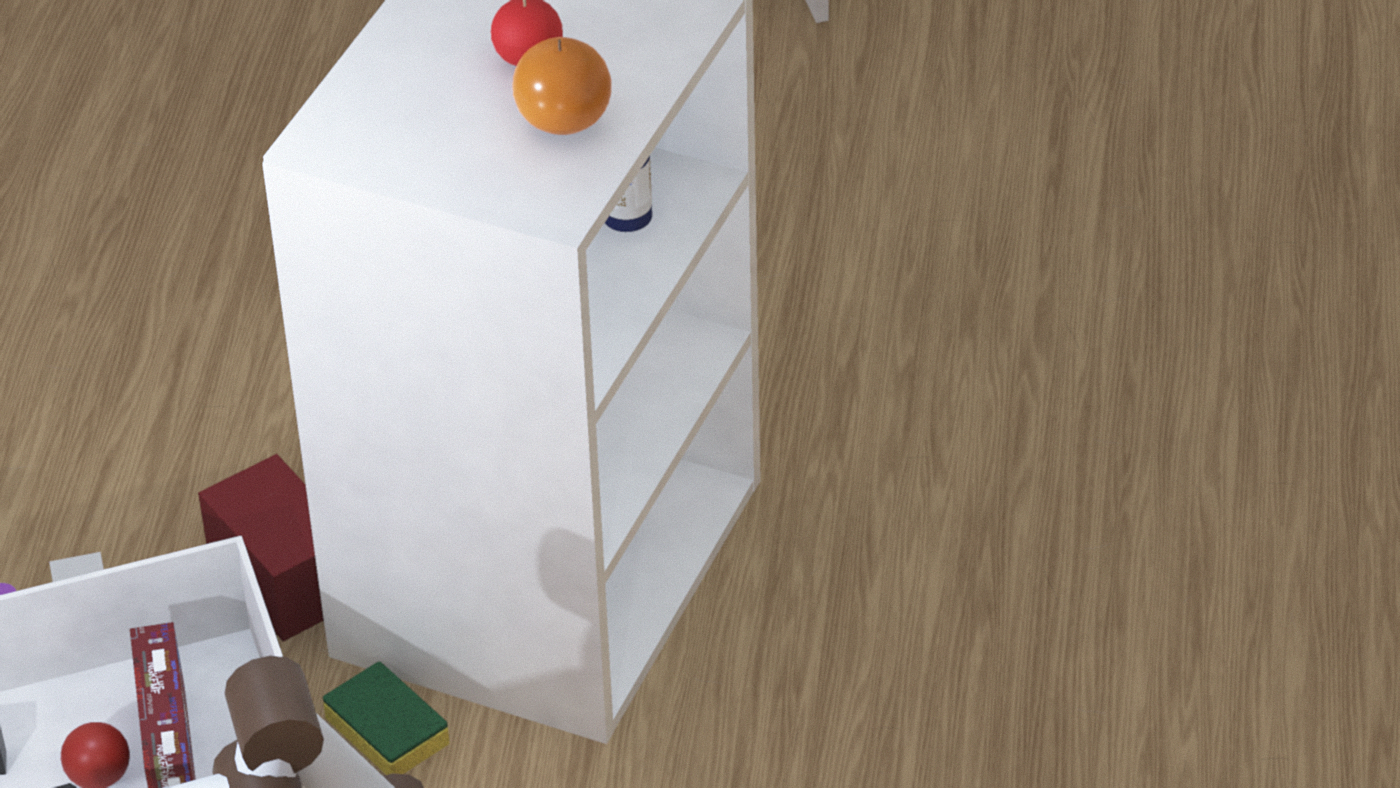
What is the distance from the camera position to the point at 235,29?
420.0 centimetres

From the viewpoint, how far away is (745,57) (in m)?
3.295

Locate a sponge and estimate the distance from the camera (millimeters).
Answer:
[386,720], 3425 millimeters

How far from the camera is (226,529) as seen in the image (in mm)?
3532

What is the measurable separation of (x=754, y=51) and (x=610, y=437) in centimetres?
84.9

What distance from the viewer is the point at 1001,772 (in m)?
3.404

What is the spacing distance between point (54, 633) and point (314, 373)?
1.338ft

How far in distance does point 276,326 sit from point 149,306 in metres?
0.136

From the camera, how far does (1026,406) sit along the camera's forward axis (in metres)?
3.742

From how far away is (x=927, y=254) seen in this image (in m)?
3.906

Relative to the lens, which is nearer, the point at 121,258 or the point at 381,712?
the point at 381,712

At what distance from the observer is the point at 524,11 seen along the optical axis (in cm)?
315.5

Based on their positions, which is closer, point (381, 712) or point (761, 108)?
point (381, 712)

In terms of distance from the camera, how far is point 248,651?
3.526 m

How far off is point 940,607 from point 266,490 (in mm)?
639

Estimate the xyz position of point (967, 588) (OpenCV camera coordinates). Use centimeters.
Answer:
(25.1, 18.2, 356.7)

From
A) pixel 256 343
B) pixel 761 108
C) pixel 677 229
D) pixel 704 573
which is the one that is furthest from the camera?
pixel 761 108

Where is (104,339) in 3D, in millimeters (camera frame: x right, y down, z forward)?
(-601, -55, 3842)
